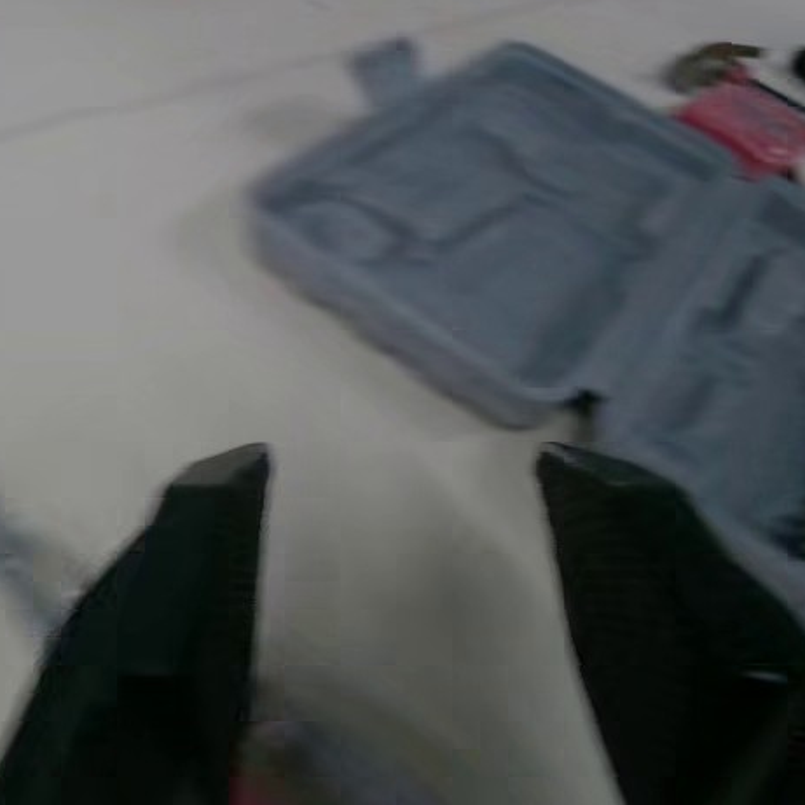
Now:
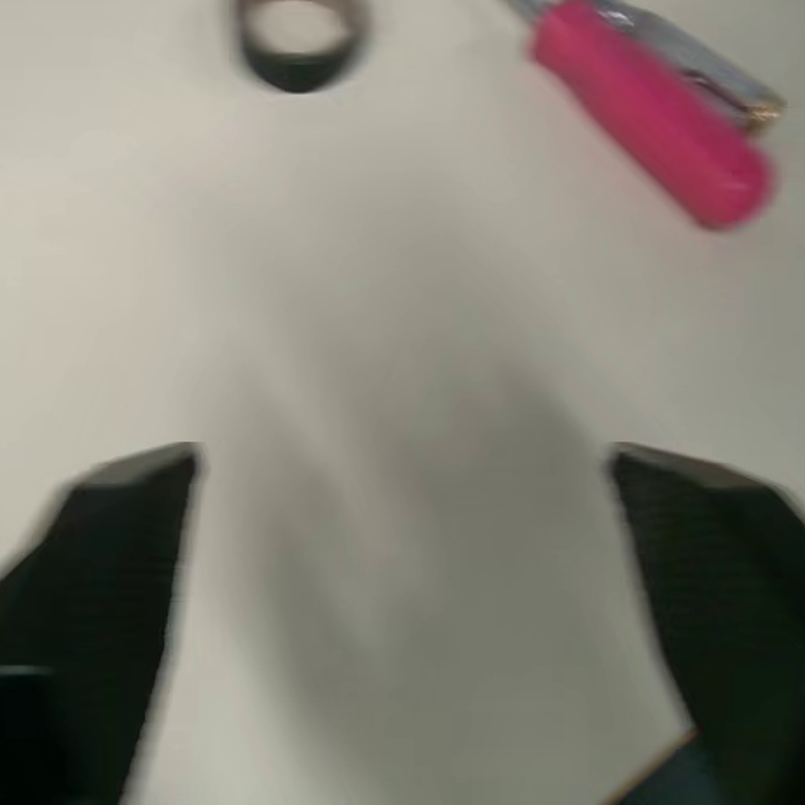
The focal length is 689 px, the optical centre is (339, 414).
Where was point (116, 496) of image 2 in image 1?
on the gripper
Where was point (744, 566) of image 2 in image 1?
on the gripper
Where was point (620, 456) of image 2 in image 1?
on the gripper
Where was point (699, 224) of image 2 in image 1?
out of view
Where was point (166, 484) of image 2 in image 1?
on the gripper
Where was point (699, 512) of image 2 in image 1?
on the gripper
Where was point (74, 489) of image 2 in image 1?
on the gripper
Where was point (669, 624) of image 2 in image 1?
on the gripper
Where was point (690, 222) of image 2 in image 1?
out of view
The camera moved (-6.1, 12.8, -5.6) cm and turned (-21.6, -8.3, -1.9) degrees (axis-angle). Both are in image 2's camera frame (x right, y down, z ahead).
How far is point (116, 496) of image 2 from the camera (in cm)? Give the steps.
In image 1: it moves with the camera, so can't triangulate
Depth by eye ≈ 7.7 cm
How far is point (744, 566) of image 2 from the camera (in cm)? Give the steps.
In image 1: it moves with the camera, so can't triangulate
Depth by eye ≈ 6.8 cm
